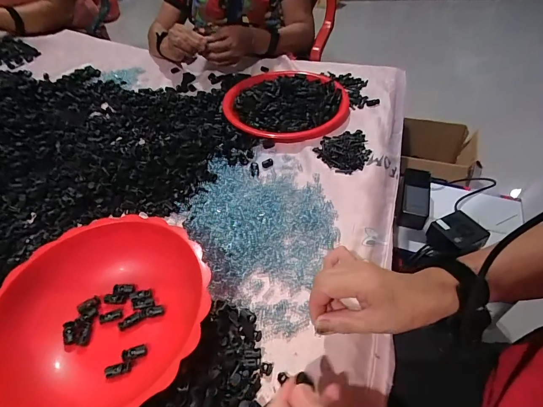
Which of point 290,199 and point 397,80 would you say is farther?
point 397,80

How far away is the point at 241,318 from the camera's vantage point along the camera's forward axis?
41.1 cm

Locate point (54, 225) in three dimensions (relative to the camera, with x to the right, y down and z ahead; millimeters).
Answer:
(-347, 35, 535)

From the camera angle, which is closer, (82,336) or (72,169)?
(82,336)

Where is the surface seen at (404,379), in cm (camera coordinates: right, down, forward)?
(16.1, 21.3, 40.5)

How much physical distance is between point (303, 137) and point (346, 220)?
0.210 metres

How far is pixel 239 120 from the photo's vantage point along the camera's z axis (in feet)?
2.243

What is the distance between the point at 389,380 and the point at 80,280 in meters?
0.398

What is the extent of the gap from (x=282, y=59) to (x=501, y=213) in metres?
0.649

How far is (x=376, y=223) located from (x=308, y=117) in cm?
27.5

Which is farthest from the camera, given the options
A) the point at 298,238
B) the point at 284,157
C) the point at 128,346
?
the point at 284,157

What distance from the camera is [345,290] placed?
330 mm

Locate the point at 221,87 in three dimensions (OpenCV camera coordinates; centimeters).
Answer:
(-12.5, -29.1, 83.4)

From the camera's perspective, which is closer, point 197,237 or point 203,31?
point 197,237

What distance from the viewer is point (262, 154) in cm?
63.6

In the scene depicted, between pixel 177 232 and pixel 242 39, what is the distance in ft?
1.955

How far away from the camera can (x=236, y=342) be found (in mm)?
393

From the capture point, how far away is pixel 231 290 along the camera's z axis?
442 millimetres

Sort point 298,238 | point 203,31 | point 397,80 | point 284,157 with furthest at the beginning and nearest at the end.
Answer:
point 203,31
point 397,80
point 284,157
point 298,238

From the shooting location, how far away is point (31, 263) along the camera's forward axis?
0.411m

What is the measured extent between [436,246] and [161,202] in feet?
1.682

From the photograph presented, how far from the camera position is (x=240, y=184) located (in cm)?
57.3

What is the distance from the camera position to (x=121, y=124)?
0.713 m
